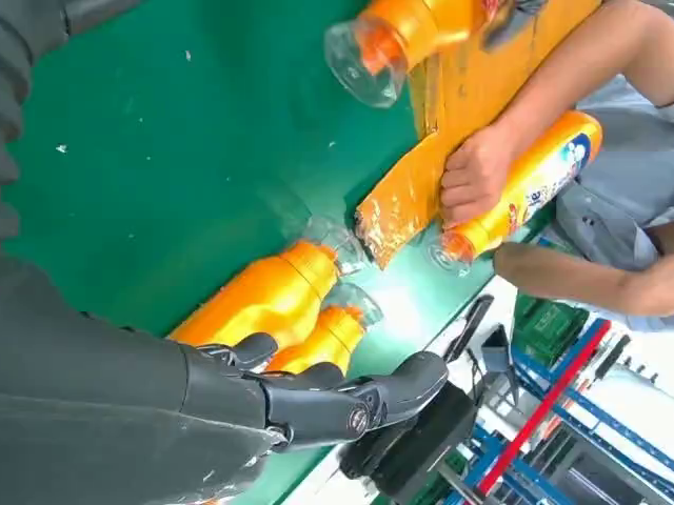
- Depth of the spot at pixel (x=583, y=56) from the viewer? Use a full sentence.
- The spot at pixel (x=583, y=56) has a depth from the camera of 55.1 centimetres.
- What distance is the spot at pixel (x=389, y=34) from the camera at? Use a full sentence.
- The spot at pixel (x=389, y=34) sits 29.8 centimetres from the camera.
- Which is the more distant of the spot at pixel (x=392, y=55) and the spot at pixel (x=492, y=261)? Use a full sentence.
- Between the spot at pixel (x=392, y=55) and the spot at pixel (x=492, y=261), the more distant from the lens is the spot at pixel (x=492, y=261).
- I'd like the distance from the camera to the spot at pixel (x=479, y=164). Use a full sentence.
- From where the picture was taken, the spot at pixel (x=479, y=164) is about 50.1 centimetres away.
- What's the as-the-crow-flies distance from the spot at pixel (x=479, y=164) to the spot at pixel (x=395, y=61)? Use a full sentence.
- The distance from the spot at pixel (x=479, y=164) to the spot at pixel (x=395, y=61) is 23.0 centimetres.
